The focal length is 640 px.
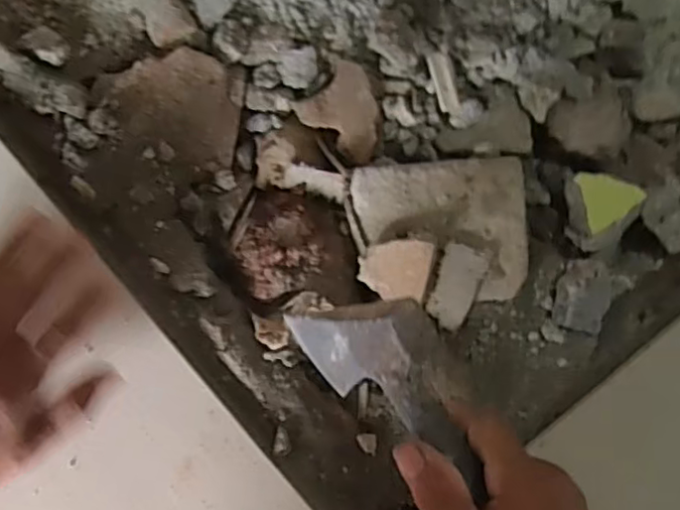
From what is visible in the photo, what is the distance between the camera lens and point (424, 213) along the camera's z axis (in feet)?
1.414

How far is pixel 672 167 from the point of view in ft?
1.517

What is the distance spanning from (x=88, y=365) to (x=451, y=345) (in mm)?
235

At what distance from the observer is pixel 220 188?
42.2cm

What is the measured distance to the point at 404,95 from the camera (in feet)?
1.449

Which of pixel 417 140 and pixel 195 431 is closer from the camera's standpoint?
pixel 195 431

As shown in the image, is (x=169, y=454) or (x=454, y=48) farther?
(x=454, y=48)

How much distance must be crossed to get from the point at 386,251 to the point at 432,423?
14.0 cm

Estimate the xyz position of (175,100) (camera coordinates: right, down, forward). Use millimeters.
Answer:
(-104, -98, 406)

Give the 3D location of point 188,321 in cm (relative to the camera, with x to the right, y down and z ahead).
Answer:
(-9.5, 4.2, 40.1)

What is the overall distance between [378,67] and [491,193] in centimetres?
11.6

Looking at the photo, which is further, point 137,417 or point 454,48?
point 454,48

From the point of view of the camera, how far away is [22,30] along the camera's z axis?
0.398 metres

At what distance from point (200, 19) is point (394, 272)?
0.676 ft

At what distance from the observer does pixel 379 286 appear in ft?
1.385

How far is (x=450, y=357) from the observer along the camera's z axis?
0.437 m

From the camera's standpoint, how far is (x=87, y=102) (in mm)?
389

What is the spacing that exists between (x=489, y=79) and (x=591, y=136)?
0.083 m

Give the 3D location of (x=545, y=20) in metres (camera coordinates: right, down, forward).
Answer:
(0.145, -0.166, 0.452)

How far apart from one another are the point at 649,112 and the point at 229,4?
303 mm

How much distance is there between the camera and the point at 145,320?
38.4 centimetres
